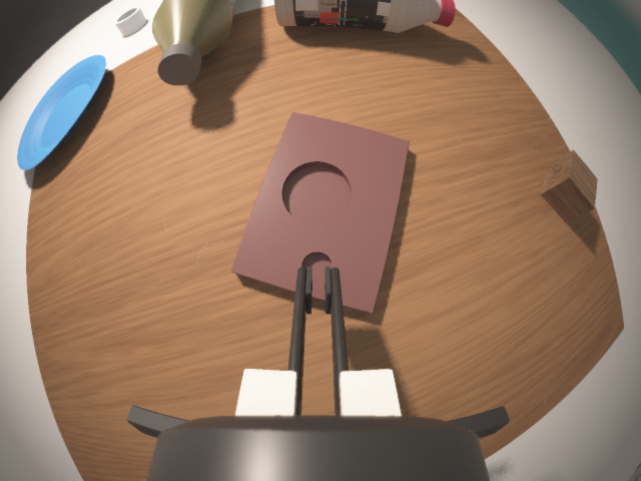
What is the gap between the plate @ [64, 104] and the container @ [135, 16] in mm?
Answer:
56 millimetres
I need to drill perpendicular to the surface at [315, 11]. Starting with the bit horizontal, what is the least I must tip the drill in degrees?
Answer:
6 degrees
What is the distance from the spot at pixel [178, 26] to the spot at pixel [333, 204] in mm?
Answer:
170 millimetres
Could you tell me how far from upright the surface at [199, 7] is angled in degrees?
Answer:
45 degrees
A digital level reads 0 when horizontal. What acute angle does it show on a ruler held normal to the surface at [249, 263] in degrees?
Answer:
90 degrees
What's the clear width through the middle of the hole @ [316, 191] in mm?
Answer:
38 millimetres
